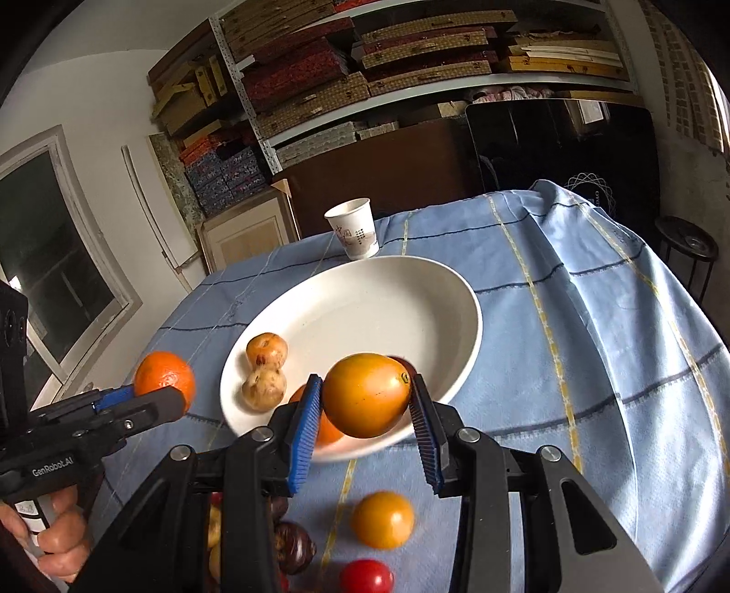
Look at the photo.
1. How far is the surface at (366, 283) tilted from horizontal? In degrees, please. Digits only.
33
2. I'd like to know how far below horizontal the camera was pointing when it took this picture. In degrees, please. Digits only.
32
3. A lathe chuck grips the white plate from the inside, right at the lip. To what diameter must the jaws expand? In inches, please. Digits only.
9.8
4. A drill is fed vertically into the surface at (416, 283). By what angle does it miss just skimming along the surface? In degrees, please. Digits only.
51
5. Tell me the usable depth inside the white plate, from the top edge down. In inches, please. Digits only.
1.3
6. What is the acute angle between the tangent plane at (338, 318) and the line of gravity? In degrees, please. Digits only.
87
